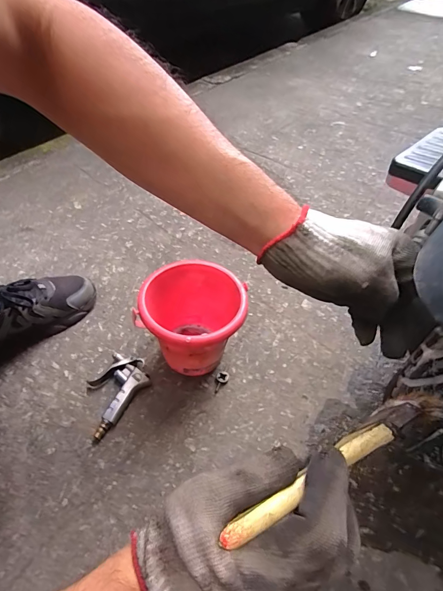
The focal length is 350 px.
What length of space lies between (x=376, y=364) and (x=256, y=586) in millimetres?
472

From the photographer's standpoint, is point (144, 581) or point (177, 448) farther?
point (177, 448)

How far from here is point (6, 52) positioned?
22.0 centimetres

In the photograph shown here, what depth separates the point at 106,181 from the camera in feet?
3.076

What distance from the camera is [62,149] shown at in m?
1.070

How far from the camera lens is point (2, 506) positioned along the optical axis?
404mm

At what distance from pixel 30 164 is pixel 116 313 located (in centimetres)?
68.0

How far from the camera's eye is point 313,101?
1376 millimetres

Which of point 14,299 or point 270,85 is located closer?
point 14,299

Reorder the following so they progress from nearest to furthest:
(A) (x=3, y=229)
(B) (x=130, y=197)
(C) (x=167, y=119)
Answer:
(C) (x=167, y=119)
(A) (x=3, y=229)
(B) (x=130, y=197)

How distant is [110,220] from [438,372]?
0.745 m

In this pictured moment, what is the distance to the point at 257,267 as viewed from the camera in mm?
720

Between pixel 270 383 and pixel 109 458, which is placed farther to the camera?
pixel 270 383

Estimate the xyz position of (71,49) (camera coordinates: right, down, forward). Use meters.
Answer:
(-0.104, -0.168, 0.240)

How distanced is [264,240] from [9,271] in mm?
631

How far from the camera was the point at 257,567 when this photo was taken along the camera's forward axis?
0.168 m

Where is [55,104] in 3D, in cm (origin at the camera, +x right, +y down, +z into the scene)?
(-12.7, -14.5, 26.3)

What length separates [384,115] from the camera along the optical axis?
131.0cm

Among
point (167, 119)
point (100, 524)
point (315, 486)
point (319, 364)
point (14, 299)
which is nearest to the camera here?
point (315, 486)

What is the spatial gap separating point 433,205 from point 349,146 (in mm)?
929

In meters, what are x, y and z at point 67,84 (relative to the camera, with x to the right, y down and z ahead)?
(-0.112, -0.151, 0.250)

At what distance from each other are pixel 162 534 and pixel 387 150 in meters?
1.198

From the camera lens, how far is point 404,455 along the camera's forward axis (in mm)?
482
